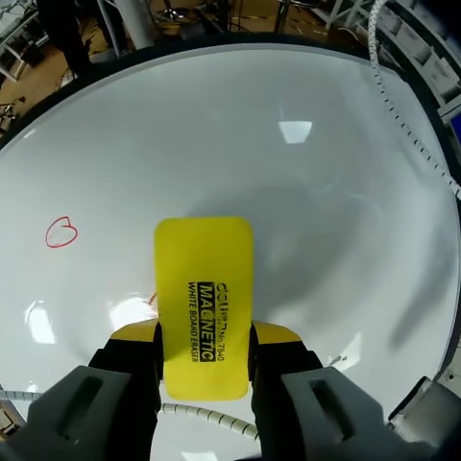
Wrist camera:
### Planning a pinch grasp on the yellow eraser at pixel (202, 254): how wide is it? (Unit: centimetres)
Approximately 4.3 centimetres.

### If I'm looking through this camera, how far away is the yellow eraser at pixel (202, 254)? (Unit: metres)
Depth: 0.090 metres.

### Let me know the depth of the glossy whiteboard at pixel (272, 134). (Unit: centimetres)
Looks like 13.7 centimetres.

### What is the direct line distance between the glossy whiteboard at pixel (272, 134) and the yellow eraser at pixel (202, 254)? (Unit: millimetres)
Best guess: 112 millimetres.

